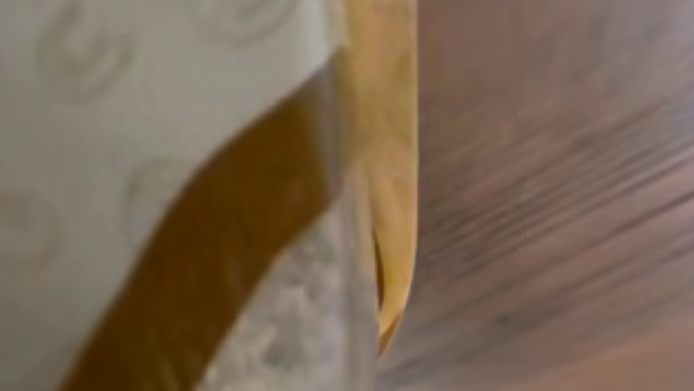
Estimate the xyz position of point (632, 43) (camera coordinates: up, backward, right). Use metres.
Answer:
(0.019, -0.099, 0.036)

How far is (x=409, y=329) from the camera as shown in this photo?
0.417 feet

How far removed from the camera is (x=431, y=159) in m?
0.105

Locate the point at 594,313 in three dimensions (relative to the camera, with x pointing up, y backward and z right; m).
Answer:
(-0.021, -0.133, 0.042)

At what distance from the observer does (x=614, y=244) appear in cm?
12.2

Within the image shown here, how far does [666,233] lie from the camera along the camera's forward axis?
0.123 meters

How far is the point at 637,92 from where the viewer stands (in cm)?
10.4

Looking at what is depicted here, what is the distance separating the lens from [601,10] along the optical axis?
9.5 cm

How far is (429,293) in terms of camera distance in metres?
0.122

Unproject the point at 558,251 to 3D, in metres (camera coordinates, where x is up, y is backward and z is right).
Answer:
(-0.009, -0.121, 0.033)

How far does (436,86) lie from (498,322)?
50 millimetres

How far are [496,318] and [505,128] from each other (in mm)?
39

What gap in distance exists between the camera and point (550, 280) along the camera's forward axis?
0.411 feet

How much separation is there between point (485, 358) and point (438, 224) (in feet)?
0.117

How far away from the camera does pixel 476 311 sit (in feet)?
0.417
